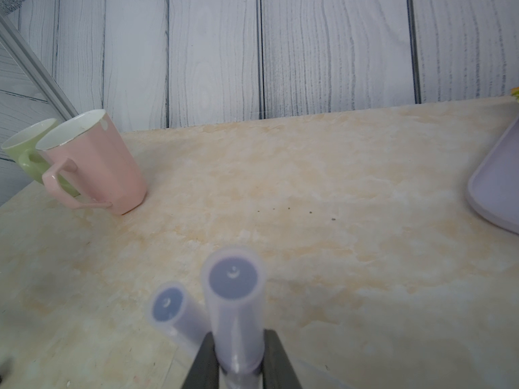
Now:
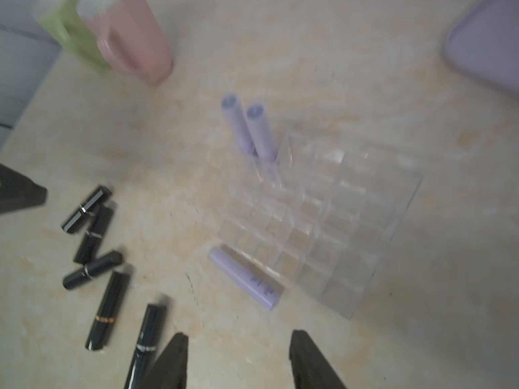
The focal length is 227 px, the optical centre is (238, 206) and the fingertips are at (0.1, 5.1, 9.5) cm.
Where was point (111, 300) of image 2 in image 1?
out of view
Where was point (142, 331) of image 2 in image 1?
out of view
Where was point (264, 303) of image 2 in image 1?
out of view
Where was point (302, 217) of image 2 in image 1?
out of view
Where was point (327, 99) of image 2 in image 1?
[332, 252]
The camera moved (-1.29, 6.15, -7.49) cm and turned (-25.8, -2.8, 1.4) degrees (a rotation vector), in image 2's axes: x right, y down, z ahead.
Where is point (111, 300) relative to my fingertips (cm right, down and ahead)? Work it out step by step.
Match in image 1: out of view, so can't triangulate
Estimated depth ≈ 25.4 cm
Right of the camera ≈ -14.2 cm
Down from the camera ≈ 9.7 cm
Offset = (right, down, depth) − fingertips = (-14.2, 9.7, 25.4) − (0.1, 5.1, 9.5) = (-14.3, 4.6, 15.9) cm
Between the fingers? no
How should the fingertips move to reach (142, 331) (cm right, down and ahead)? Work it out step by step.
Match in image 1: out of view, so can't triangulate
Estimated depth ≈ 22.6 cm
Right of the camera ≈ -9.6 cm
Down from the camera ≈ 11.6 cm
Offset = (right, down, depth) − fingertips = (-9.6, 11.6, 22.6) − (0.1, 5.1, 9.5) = (-9.7, 6.5, 13.1) cm
Between the fingers? no
